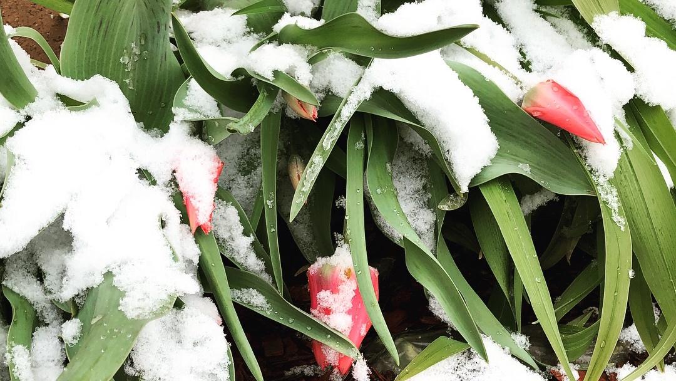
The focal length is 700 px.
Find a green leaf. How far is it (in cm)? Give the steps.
Location: (360, 229)
Edge pixels: (353, 118), (396, 361)
Size in pixels = sqrt((396 - 353)^2 + (361 - 118)^2) = 247 px
Actual size ≈ 13.5 cm
Distance = focal length * actual size / size in pixels = 700 * 13.5 / 247 = 38.3 cm
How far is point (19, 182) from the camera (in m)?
0.35
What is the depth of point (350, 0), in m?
0.41
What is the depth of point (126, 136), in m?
0.38
